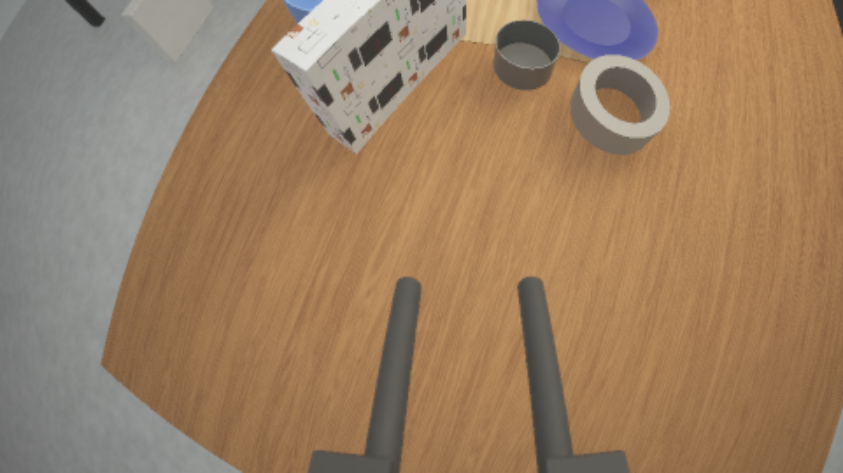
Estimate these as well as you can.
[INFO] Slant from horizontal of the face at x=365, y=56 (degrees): 90
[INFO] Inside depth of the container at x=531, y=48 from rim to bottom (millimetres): 44
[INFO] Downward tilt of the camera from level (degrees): 77
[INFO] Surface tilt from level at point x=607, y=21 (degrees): 0
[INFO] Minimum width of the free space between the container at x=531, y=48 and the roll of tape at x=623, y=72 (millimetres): 33
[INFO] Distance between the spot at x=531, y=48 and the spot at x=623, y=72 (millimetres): 121
